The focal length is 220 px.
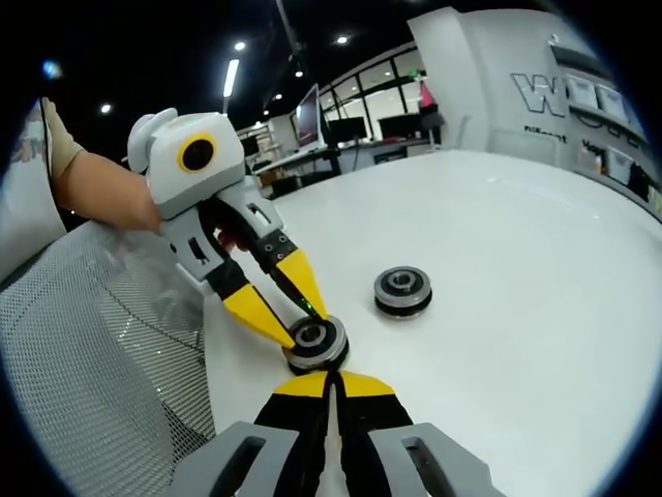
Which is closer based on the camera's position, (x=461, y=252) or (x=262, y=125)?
(x=461, y=252)

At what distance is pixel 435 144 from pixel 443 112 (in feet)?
1.341

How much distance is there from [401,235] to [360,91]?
423.7 centimetres

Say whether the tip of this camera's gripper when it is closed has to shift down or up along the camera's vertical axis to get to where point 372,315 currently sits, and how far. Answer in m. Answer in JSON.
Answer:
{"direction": "up", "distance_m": 0.022}

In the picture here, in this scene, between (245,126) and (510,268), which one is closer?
(510,268)

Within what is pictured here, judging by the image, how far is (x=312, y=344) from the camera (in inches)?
4.77

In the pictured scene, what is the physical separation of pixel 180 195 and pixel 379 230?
0.752ft

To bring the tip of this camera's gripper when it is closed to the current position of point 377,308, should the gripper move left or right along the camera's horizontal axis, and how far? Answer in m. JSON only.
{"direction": "right", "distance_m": 0.029}

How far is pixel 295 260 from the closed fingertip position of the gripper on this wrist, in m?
0.070

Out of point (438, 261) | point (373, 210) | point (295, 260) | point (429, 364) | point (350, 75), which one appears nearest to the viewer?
point (429, 364)

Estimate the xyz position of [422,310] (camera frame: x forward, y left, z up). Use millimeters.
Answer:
(139, -61, -33)

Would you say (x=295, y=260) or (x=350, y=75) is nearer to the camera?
(x=295, y=260)

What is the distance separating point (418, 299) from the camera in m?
0.137

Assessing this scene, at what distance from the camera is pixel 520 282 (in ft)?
0.446

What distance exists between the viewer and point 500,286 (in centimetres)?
14.2

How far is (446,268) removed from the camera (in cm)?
17.9

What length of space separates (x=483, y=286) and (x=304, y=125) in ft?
2.938

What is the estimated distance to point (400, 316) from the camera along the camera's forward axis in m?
0.143

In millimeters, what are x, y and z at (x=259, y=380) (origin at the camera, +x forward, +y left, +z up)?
(126, 51, -80)

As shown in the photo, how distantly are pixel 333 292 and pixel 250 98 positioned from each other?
4618 millimetres

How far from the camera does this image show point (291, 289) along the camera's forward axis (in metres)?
0.140

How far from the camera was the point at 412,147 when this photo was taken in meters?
1.999

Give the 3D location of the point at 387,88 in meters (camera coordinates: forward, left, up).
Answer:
(2.667, -0.875, 2.843)

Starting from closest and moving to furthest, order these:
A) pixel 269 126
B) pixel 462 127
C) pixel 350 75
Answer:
pixel 462 127 → pixel 350 75 → pixel 269 126

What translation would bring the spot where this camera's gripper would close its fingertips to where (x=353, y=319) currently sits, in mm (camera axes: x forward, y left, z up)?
(32, -10, 19)

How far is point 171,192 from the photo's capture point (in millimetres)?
88

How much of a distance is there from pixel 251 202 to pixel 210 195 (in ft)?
0.099
